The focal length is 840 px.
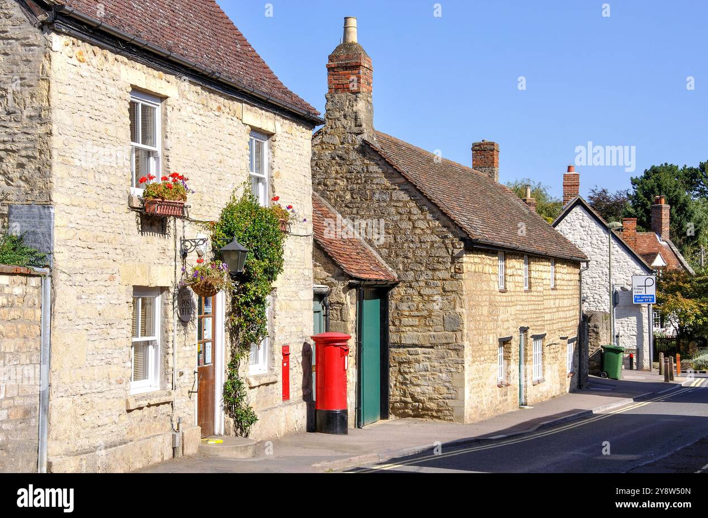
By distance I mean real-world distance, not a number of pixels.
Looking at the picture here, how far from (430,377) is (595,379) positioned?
17520 mm

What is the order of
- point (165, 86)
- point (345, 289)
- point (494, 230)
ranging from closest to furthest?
1. point (165, 86)
2. point (345, 289)
3. point (494, 230)

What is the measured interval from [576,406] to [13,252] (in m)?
18.6

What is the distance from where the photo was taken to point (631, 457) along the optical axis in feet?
47.4

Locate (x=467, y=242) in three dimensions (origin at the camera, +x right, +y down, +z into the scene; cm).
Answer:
(264, -38, 1955)

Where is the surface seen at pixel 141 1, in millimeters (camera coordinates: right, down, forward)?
(-3359, -4074, 13205)

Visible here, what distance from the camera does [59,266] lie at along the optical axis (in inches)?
402

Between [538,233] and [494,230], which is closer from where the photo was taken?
[494,230]

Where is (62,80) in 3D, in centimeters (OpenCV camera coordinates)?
(-360, -221, 1034)

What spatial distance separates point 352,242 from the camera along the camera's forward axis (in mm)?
20202

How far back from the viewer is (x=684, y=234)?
65.9m

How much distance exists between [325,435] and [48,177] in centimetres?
816

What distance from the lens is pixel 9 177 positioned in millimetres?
10325

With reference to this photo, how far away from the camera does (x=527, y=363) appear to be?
2443cm

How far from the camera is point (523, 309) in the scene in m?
24.1

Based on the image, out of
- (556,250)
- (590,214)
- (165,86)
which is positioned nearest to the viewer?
(165,86)

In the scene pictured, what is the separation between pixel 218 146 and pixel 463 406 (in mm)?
9039

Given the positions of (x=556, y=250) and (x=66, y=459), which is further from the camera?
(x=556, y=250)

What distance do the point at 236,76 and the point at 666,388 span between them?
942 inches

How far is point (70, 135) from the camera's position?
10.4 meters

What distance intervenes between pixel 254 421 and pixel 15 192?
591 centimetres

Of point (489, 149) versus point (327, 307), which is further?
point (489, 149)

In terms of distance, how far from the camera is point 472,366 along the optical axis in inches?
788
